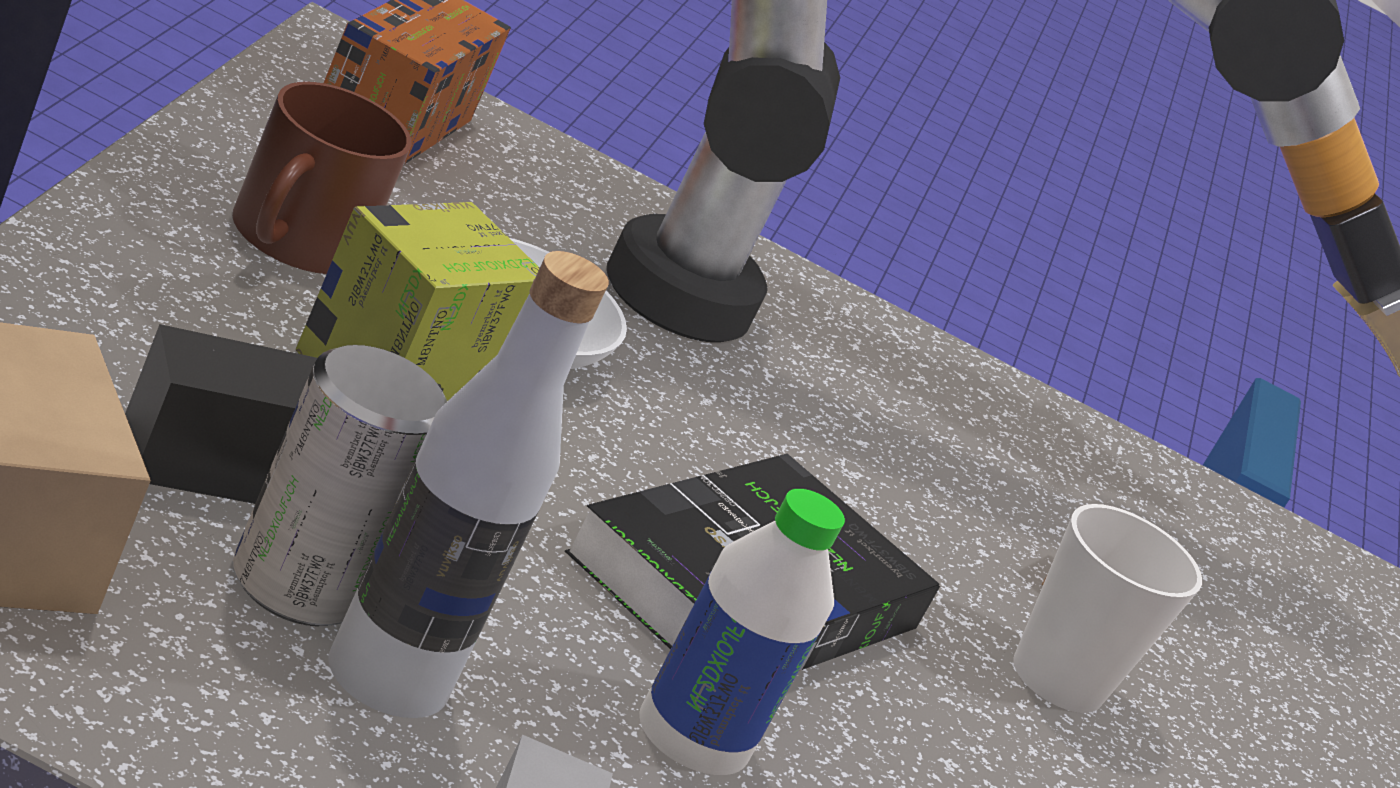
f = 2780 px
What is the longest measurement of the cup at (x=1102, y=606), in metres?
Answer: Best guess, 0.11 m.
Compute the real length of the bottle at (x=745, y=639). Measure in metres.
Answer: That's around 0.15 m.
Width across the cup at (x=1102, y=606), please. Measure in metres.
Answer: 0.07 m, roughly.
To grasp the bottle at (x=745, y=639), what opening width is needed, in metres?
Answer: Approximately 0.06 m.
